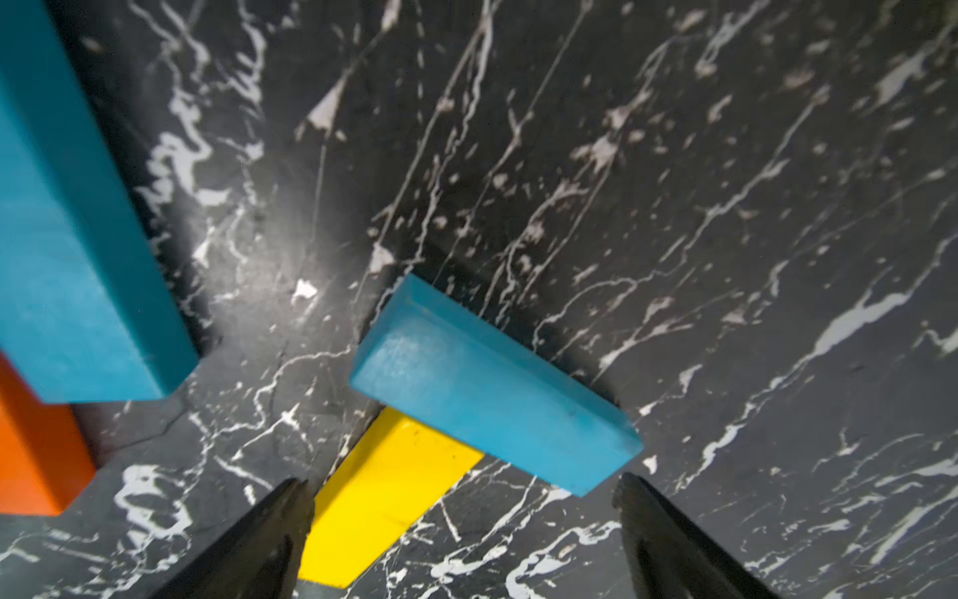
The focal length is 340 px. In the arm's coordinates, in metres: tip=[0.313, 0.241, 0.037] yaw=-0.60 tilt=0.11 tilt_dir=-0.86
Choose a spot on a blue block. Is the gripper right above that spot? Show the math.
Blue block: pixel (437, 363)
Where the gripper would land: (463, 460)
Error right in the image ≈ -0.007 m
Error up in the image ≈ 0.037 m
Image right, in the arm's axes = (cos(yaw), sin(yaw)) = (cos(-0.60), sin(-0.60)) = (0.825, -0.565)
Image up, in the arm's axes = (-sin(yaw), cos(yaw)) = (0.565, 0.825)
Move = error right × image right + error up × image up = -0.007 × (0.825, -0.565) + 0.037 × (0.565, 0.825) = (0.015, 0.034) m
New position = tip + move = (0.313, 0.241) + (0.015, 0.034) = (0.328, 0.275) m
Length of the move = √(0.015² + 0.034²) = 0.037 m
Lined up (within 0.02 m)? 0.037 ≥ 0.02, so no
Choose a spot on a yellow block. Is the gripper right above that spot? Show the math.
Yellow block: pixel (404, 464)
Where the gripper would land: (463, 460)
Error right in the image ≈ -0.018 m
Error up in the image ≈ 0.000 m
Image right, in the arm's axes = (cos(yaw), sin(yaw)) = (cos(-0.60), sin(-0.60)) = (0.825, -0.565)
Image up, in the arm's axes = (-sin(yaw), cos(yaw)) = (0.565, 0.825)
Move = error right × image right + error up × image up = -0.018 × (0.825, -0.565) + 0.000 × (0.565, 0.825) = (-0.015, 0.010) m
New position = tip + move = (0.313, 0.241) + (-0.015, 0.010) = (0.298, 0.251) m
Length of the move = √((-0.015)² + 0.010²) = 0.018 m
Lined up (within 0.02 m)? 0.018 < 0.02, so yes
